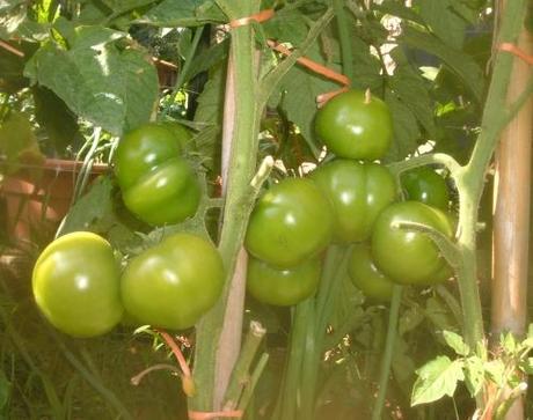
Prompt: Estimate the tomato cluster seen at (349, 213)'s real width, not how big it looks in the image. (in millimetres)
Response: 136 mm

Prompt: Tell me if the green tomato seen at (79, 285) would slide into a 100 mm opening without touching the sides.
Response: yes

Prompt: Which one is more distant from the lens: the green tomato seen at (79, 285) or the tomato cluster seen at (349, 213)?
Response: the tomato cluster

